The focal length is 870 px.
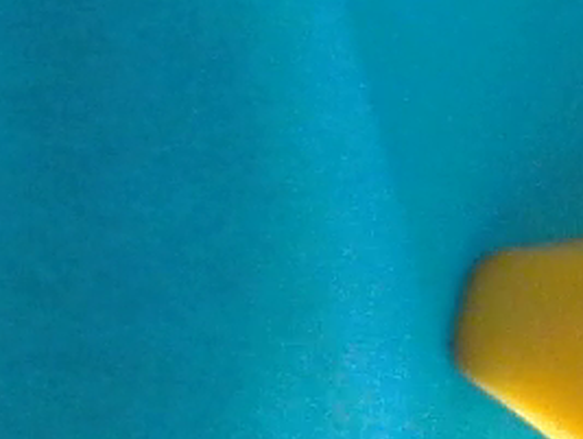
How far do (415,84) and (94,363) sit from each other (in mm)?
51

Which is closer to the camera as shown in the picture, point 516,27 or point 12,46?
point 12,46

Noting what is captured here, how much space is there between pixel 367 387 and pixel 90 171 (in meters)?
0.04

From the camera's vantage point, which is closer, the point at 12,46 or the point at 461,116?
the point at 12,46

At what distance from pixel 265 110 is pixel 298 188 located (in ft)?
0.03

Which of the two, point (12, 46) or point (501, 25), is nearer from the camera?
point (12, 46)

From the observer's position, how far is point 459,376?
0.376ft

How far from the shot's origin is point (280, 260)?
0.10m

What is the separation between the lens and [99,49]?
93 mm

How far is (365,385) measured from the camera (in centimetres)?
10.9

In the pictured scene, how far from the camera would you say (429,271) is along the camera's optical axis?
0.365 feet

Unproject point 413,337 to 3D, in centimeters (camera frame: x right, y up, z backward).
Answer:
(1.5, -1.5, -11.1)

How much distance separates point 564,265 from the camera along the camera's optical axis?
107mm

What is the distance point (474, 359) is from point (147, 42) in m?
0.06

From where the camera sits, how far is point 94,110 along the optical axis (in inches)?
3.69

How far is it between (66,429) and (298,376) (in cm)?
2.8

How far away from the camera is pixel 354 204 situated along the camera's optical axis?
106mm

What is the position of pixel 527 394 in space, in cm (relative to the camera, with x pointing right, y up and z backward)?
(2.7, -2.1, -10.6)

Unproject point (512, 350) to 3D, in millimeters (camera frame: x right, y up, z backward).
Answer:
(26, -16, -108)

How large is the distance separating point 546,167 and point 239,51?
0.04 meters

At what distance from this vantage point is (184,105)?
3.82 inches
